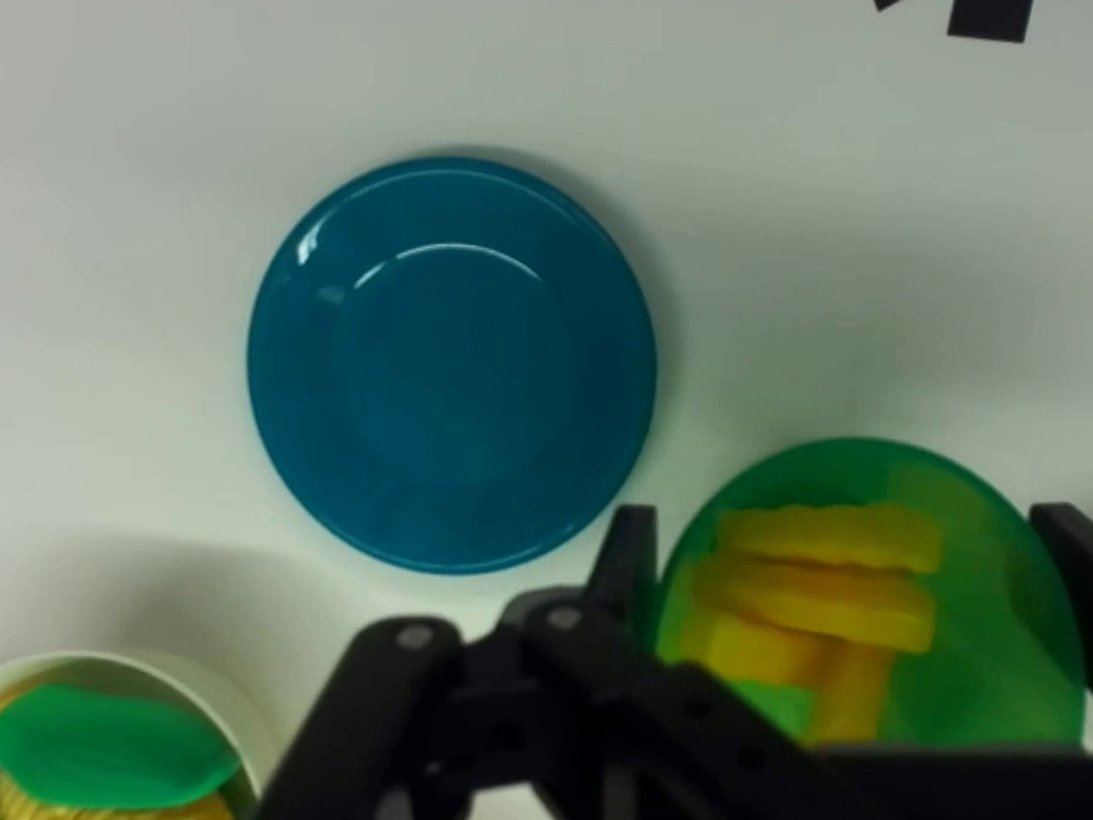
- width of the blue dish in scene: 9.8 cm
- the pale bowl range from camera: 20.7 cm
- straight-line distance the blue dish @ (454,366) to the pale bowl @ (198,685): 9.4 cm
